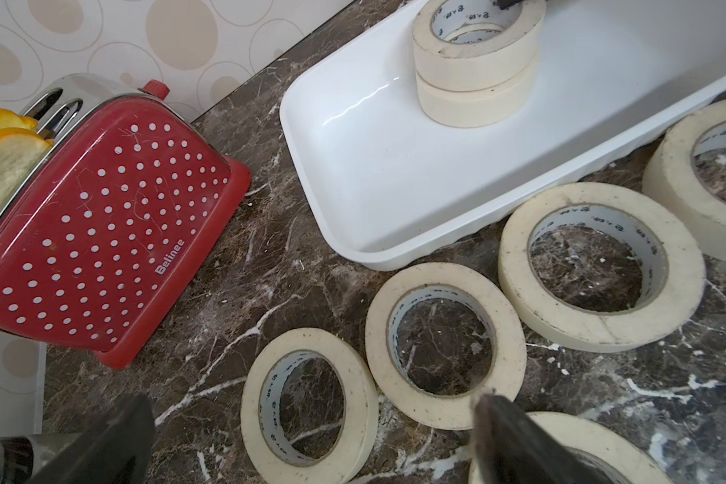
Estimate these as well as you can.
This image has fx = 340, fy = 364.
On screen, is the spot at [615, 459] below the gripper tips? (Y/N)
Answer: Y
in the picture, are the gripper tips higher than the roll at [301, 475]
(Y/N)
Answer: Y
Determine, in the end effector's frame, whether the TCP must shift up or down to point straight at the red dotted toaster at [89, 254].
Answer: down
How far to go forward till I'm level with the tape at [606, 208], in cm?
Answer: 16.8
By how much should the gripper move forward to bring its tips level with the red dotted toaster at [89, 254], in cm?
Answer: 21.2
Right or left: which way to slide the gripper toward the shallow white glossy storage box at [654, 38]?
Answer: right
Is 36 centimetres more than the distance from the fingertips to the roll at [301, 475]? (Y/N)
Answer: Y
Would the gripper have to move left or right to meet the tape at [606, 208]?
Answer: right
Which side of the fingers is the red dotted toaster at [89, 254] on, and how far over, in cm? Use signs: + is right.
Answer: -21.2
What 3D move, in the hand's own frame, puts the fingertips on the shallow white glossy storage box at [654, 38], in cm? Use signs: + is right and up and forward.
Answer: 30.9, 8.7, 28.0
